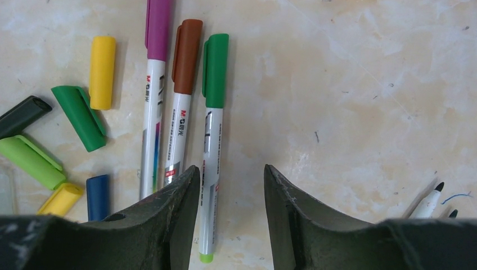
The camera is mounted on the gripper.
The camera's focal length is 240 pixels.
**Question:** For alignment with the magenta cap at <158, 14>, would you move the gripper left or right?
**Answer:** Left

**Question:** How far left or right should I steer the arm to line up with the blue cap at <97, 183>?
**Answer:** Left: 8.2 centimeters

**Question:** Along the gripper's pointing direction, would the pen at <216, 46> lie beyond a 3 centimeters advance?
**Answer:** Yes

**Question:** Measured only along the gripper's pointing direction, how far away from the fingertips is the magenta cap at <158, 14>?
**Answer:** 5.7 centimeters

